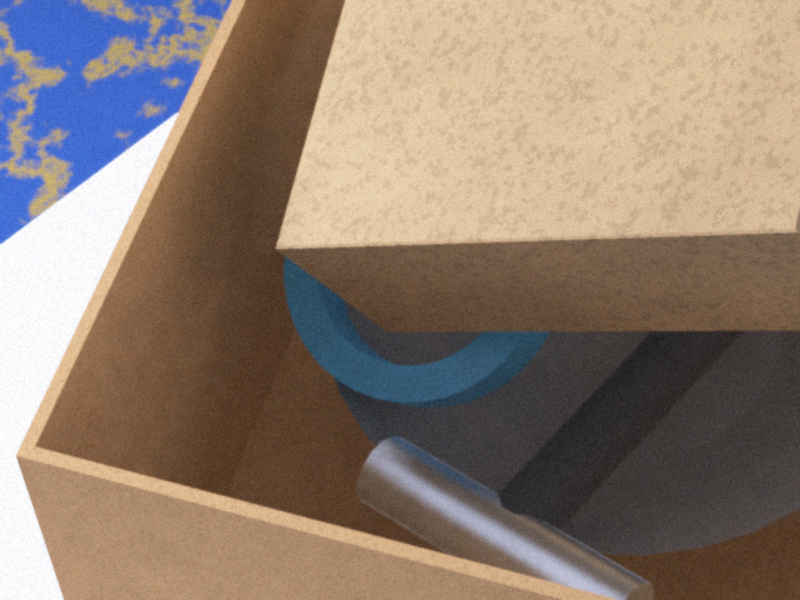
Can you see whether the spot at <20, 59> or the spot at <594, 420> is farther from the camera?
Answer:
the spot at <20, 59>
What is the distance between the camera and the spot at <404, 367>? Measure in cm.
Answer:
82 cm
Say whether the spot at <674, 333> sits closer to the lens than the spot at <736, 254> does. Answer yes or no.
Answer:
no
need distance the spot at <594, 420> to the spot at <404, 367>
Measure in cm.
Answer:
7 cm
